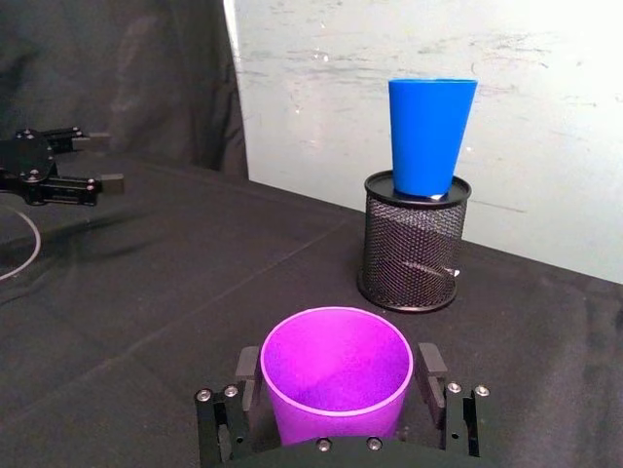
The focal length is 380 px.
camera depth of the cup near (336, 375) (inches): 8.0
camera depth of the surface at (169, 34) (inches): 32.9
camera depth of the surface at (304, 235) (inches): 17.9
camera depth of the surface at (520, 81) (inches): 22.8
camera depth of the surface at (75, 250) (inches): 16.9
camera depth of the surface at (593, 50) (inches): 20.1
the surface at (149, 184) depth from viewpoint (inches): 25.3
